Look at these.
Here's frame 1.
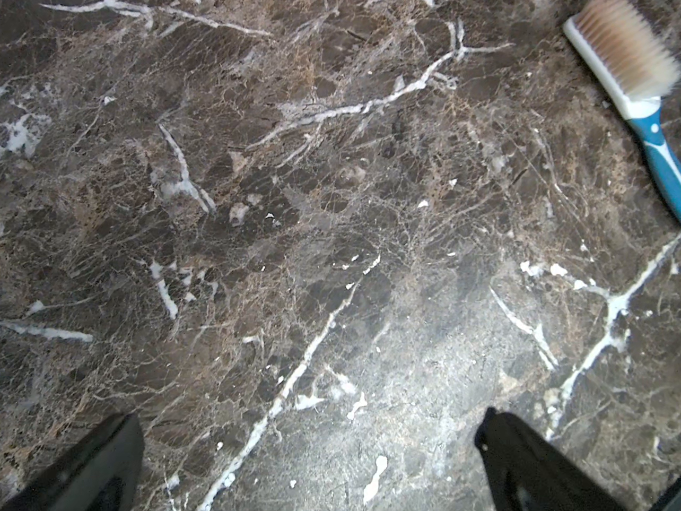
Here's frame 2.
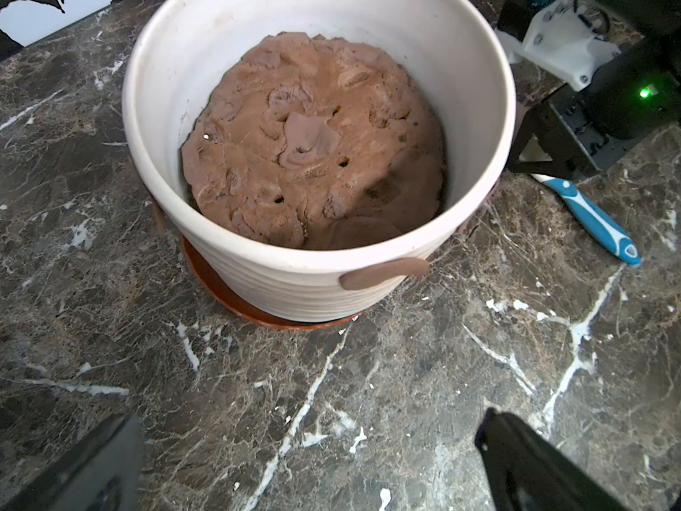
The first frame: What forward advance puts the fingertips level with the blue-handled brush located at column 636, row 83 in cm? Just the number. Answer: 22.0
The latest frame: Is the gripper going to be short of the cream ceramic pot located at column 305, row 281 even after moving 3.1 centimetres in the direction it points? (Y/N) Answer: Y.
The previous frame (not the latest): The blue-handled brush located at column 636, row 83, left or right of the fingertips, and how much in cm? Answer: right by 24.4
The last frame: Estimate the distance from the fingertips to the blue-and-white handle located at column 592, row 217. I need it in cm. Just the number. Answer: 35.8
